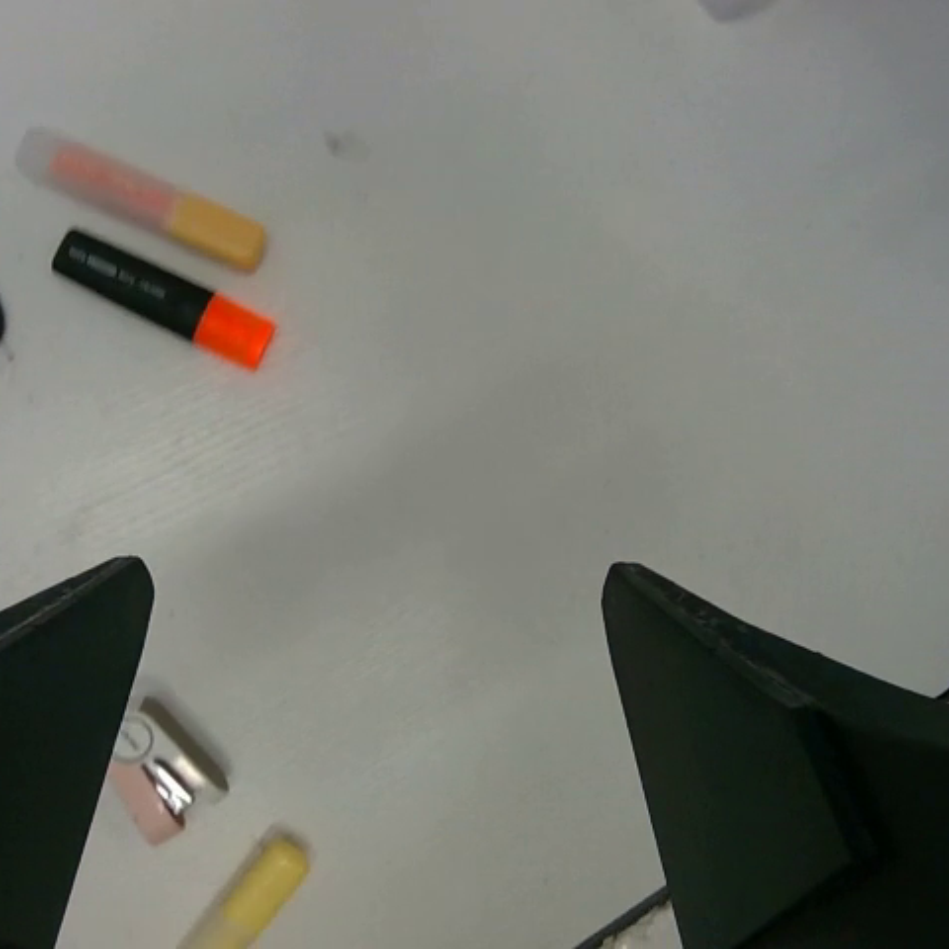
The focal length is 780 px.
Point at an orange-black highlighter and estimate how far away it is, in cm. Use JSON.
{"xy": [218, 325], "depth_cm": 36.8}
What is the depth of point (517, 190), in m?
0.410
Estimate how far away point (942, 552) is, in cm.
46.2
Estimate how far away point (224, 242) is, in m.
0.368
